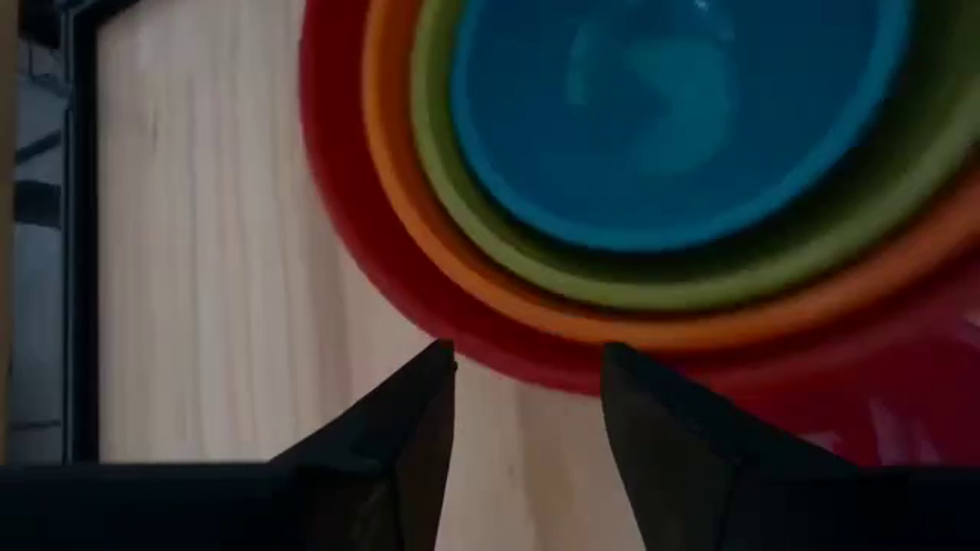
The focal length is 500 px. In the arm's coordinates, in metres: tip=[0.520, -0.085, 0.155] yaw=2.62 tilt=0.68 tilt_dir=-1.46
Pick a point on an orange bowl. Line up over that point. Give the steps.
Orange bowl: at (944, 231)
Going straight down, the gripper lands at: (589, 368)
Error right in the picture ~ 0.088 m
Error up in the picture ~ 0.032 m
Picture right, in the arm's axes = (cos(yaw), sin(yaw)) = (cos(2.62), sin(2.62)) = (-0.867, 0.498)
Picture up, in the arm's axes = (-sin(yaw), cos(yaw)) = (-0.498, -0.867)
Move = error right * picture right + error up * picture up = 0.088 * (-0.867, 0.498) + 0.032 * (-0.498, -0.867) = (-0.092, 0.016) m
Goal = tip + move = (0.520, -0.085) + (-0.092, 0.016) = (0.428, -0.069) m
Distance to move = sqrt((-0.092)**2 + 0.016**2) = 0.093 m
Lined up before the move (within 0.02 m)? 0.093 >= 0.02, so no
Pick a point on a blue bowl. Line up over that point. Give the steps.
Blue bowl: at (654, 114)
Going straight down, the gripper lands at: (589, 368)
Error right in the picture ~ 0.017 m
Error up in the picture ~ 0.104 m
Picture right, in the arm's axes = (cos(yaw), sin(yaw)) = (cos(2.62), sin(2.62)) = (-0.867, 0.498)
Picture up, in the arm's axes = (-sin(yaw), cos(yaw)) = (-0.498, -0.867)
Move = error right * picture right + error up * picture up = 0.017 * (-0.867, 0.498) + 0.104 * (-0.498, -0.867) = (-0.067, -0.082) m
Goal = tip + move = (0.520, -0.085) + (-0.067, -0.082) = (0.453, -0.167) m
Distance to move = sqrt((-0.067)**2 + (-0.082)**2) = 0.106 m
Lined up before the move (within 0.02 m)? 0.106 >= 0.02, so no
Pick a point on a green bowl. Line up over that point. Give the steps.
Green bowl: at (885, 181)
Going straight down, the gripper lands at: (589, 368)
Error right in the picture ~ 0.081 m
Error up in the picture ~ 0.050 m
Picture right, in the arm's axes = (cos(yaw), sin(yaw)) = (cos(2.62), sin(2.62)) = (-0.867, 0.498)
Picture up, in the arm's axes = (-sin(yaw), cos(yaw)) = (-0.498, -0.867)
Move = error right * picture right + error up * picture up = 0.081 * (-0.867, 0.498) + 0.050 * (-0.498, -0.867) = (-0.095, -0.003) m
Goal = tip + move = (0.520, -0.085) + (-0.095, -0.003) = (0.425, -0.088) m
Distance to move = sqrt((-0.095)**2 + (-0.003)**2) = 0.095 m
Lined up before the move (within 0.02 m)? 0.095 >= 0.02, so no
